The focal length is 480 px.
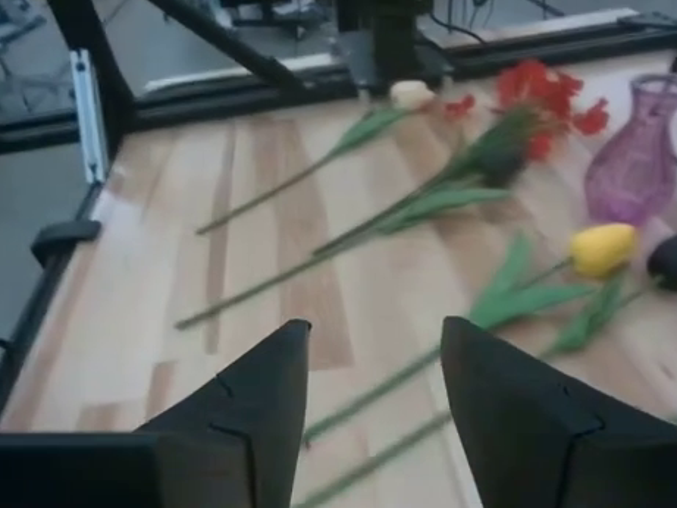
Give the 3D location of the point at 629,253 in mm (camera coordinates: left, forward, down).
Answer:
(-200, 329, -1)

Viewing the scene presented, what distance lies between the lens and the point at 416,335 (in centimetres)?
32.0

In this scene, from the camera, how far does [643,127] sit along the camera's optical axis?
0.33m

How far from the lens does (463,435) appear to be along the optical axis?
0.09 meters

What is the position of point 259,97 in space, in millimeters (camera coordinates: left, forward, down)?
(101, 602, -198)

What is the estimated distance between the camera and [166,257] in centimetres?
40.8

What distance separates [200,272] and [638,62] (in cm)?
59.6

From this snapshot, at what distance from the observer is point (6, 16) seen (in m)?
2.55

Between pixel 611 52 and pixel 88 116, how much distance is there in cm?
65.2

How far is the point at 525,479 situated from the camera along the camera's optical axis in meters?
0.07

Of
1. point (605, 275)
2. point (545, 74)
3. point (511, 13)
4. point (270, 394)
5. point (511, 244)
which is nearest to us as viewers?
point (270, 394)

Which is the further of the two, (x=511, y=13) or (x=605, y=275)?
(x=511, y=13)

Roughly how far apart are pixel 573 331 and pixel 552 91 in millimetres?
288

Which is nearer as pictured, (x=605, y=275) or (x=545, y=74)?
(x=605, y=275)

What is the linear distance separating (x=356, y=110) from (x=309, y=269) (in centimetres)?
28.1

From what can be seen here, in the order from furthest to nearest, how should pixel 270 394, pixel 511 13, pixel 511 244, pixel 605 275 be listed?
1. pixel 511 13
2. pixel 511 244
3. pixel 605 275
4. pixel 270 394

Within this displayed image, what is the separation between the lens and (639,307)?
318 millimetres

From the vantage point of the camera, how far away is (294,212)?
439 mm

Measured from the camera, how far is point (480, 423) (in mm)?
86

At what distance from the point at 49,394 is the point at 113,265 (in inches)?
5.02

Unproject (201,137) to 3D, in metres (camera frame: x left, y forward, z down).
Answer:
(0.165, 0.574, -0.141)

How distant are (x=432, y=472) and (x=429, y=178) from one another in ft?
0.92

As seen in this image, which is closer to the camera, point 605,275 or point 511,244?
point 605,275
